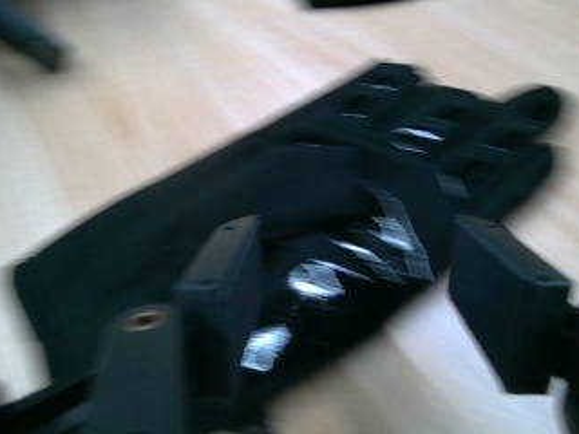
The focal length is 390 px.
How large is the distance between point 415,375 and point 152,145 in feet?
0.475

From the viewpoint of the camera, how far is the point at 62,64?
0.719ft

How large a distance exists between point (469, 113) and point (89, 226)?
158 millimetres

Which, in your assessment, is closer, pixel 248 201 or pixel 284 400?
pixel 284 400

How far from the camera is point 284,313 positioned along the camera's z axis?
12.0 centimetres

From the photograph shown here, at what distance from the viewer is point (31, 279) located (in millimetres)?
146

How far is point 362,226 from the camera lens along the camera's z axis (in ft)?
0.461

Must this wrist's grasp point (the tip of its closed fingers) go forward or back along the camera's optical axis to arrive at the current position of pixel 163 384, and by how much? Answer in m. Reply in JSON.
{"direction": "back", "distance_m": 0.058}

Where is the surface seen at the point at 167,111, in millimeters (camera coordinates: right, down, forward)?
(-58, -51, 195)

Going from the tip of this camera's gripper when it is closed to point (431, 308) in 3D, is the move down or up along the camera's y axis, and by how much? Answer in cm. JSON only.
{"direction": "down", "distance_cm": 2.5}

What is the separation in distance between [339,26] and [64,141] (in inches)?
6.06

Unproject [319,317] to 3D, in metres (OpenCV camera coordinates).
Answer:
(0.010, 0.032, 0.127)

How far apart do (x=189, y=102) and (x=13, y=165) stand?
8.2cm

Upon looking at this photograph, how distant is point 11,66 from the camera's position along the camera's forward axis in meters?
0.225

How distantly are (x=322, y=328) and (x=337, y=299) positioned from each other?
10mm

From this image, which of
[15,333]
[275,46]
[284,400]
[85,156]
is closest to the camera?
[284,400]

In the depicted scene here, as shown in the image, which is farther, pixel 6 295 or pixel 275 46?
pixel 275 46

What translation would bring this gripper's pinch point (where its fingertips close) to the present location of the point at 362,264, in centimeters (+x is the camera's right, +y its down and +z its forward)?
(0.7, 1.0, 2.2)

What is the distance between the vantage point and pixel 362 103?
169 millimetres

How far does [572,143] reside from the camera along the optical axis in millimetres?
163

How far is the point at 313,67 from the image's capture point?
0.667ft

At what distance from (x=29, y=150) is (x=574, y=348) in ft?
0.707

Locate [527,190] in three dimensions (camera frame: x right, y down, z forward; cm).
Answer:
(9.2, -1.0, 14.4)

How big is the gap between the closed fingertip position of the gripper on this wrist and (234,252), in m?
0.041

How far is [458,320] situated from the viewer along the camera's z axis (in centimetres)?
13.0

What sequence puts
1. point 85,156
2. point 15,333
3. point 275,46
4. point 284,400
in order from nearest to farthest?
point 284,400 → point 15,333 → point 85,156 → point 275,46
